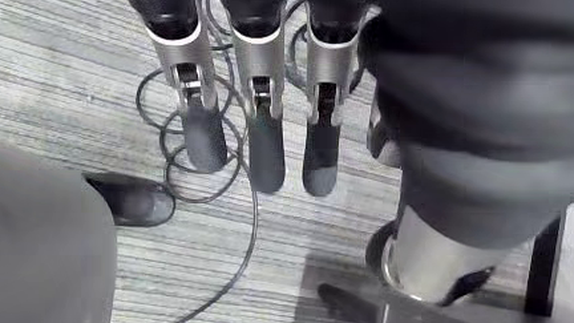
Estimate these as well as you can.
the handle at <265, 128> observed depth: 15 cm
